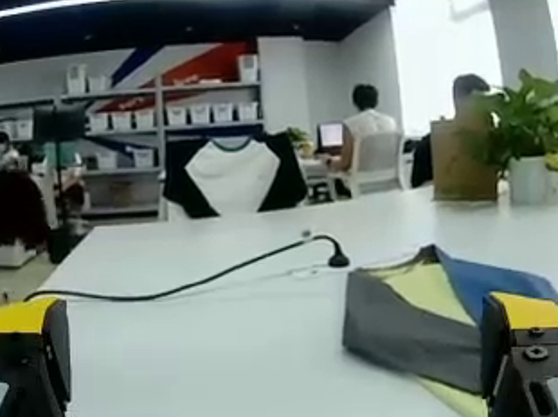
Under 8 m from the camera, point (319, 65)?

yep

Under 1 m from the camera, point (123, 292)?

yep

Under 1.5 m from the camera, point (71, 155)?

nope

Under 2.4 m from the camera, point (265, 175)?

yep

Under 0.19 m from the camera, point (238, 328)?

nope

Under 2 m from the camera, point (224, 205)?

yep

